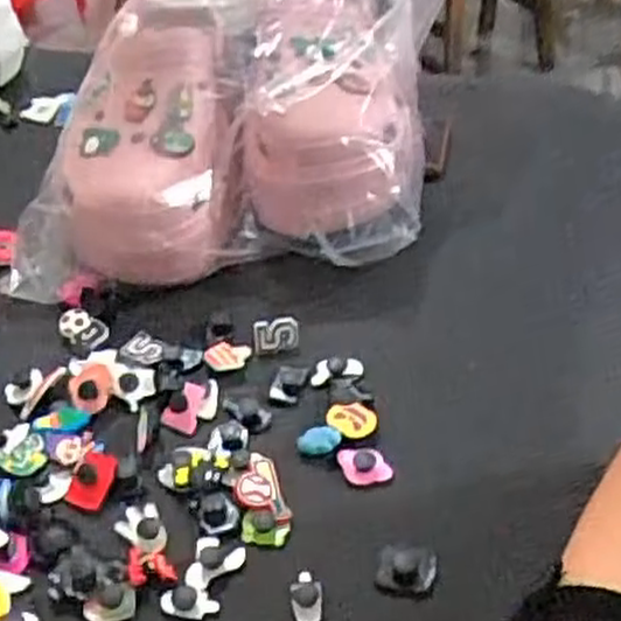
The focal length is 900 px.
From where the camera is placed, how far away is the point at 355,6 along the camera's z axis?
0.630 m

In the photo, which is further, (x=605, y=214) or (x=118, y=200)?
(x=605, y=214)

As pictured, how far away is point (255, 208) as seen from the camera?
56.9cm

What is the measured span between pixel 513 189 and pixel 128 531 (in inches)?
15.17

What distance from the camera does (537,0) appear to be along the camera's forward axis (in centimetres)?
271.3

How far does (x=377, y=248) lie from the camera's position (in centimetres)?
55.1

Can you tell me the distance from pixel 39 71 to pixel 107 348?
398mm

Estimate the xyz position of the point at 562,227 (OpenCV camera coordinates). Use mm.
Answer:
(181, -60, 655)

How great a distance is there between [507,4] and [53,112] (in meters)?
2.212

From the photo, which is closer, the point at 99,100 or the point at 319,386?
the point at 319,386

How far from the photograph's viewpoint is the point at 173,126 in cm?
55.0

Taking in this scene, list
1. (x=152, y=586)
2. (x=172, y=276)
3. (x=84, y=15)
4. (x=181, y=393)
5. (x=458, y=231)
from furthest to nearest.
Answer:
(x=84, y=15), (x=458, y=231), (x=172, y=276), (x=181, y=393), (x=152, y=586)

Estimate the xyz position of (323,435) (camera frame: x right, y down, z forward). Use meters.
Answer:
(0.007, 0.065, 0.463)

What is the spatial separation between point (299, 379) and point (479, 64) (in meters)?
2.359

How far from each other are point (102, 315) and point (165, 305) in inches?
1.55

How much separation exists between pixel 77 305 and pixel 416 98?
0.860ft

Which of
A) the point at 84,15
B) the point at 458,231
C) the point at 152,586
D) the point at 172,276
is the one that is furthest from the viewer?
the point at 84,15

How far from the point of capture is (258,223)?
573 millimetres

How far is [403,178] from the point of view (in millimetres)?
570

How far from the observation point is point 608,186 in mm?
675

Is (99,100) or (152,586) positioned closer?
(152,586)

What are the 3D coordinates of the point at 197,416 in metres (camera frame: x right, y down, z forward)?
(-0.061, 0.057, 0.484)

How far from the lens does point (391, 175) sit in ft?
1.842
